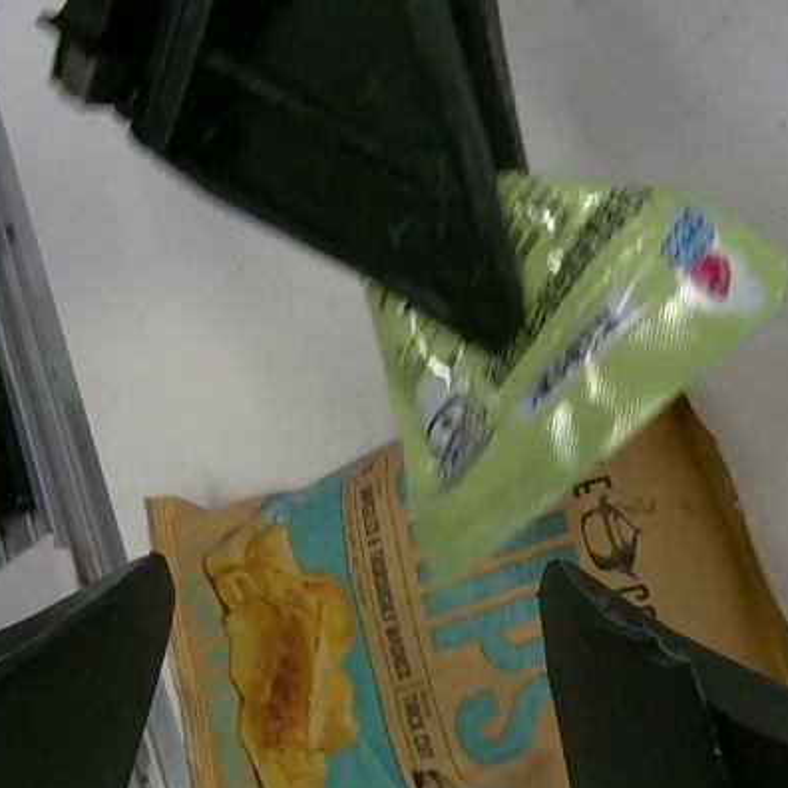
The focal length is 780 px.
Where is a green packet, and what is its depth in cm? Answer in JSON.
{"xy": [647, 283], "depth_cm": 14.5}
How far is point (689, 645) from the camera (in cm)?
10.0
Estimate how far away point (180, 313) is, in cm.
44.7
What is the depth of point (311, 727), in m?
0.285
